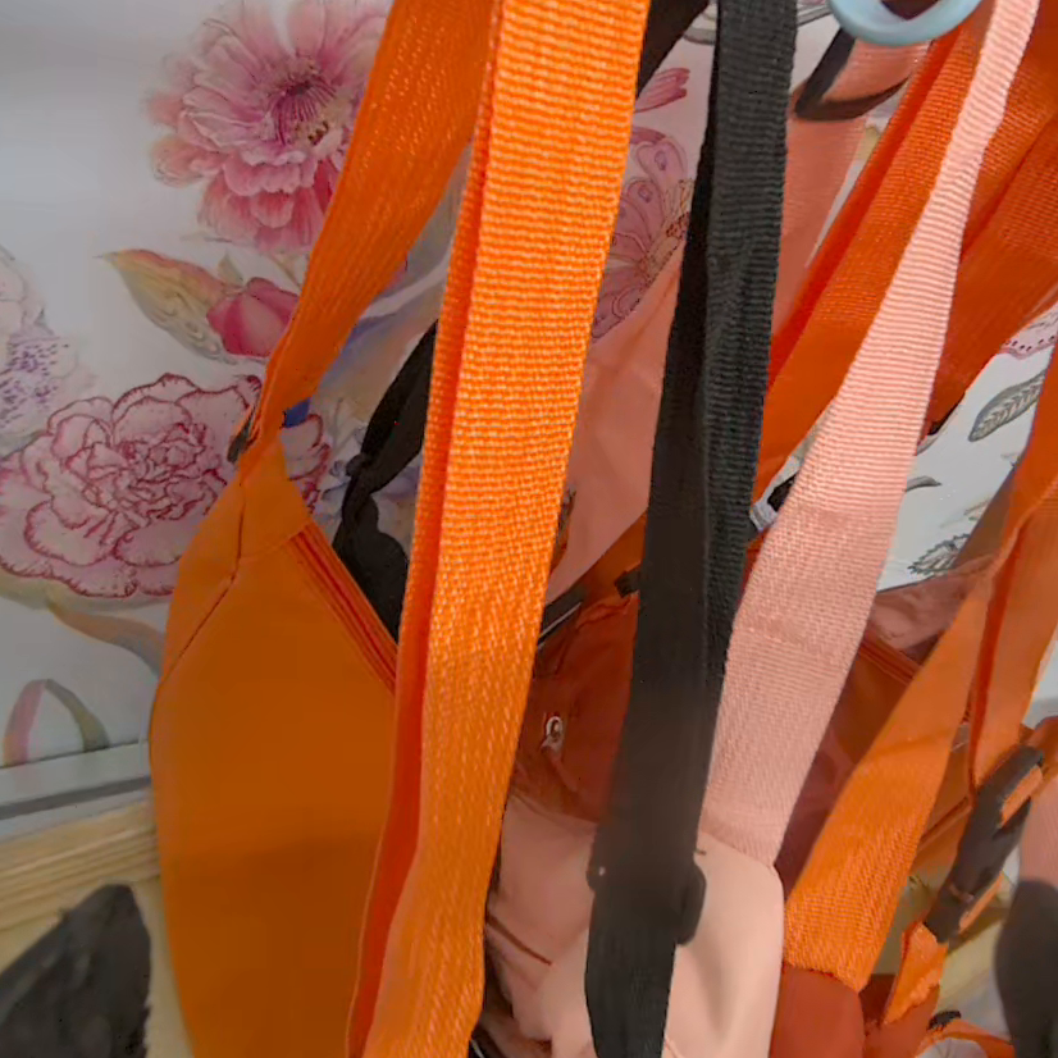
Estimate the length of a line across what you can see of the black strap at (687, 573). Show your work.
True span ≈ 2.1 cm
Endpoints: (643, 567), (742, 581)
Apparent span = √((742 - 643)² + (581 - 567)²) = 100 px
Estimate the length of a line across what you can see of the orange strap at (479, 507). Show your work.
True span ≈ 2.5 cm
Endpoints: (421, 498), (555, 520)
Apparent span = √((555 - 421)² + (520 - 498)²) = 136 px
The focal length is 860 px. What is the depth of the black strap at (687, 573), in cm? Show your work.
Depth = focal length · true span / apparent span = 860 · 2.1 / 100 = 18.1 cm
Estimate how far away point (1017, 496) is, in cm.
23.0
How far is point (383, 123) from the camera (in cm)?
19.2
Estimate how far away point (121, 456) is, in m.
0.409
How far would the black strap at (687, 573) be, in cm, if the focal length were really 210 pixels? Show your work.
Depth = focal length · true span / apparent span = 210 · 2.1 / 100 = 4.4 cm
